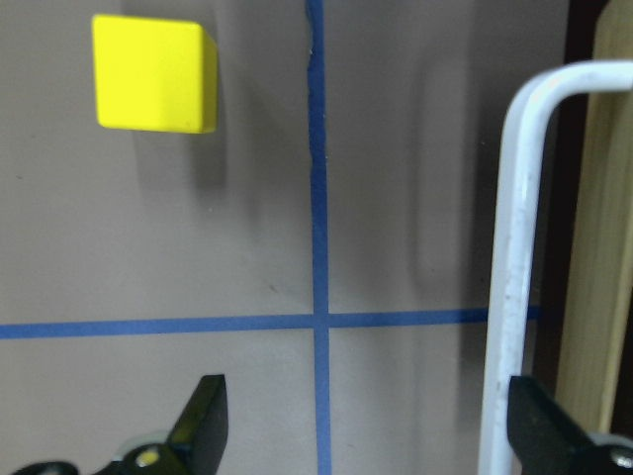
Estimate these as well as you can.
[INFO] closer to camera (the surface at [551, 431] vs the surface at [477, 26]): surface at [551, 431]
[INFO] depth of the surface at [520, 288] (centimeters): 15
[INFO] range the surface at [477, 26] to the surface at [551, 431] (centimeters): 23
[INFO] the surface at [79, 80] depth (from camera) (centimeters): 26
[INFO] viewer distance to the surface at [414, 237] (centimeters): 29
[INFO] the surface at [211, 263] distance to camera (centimeters): 29
[INFO] distance camera to the surface at [361, 276] (centimeters): 29
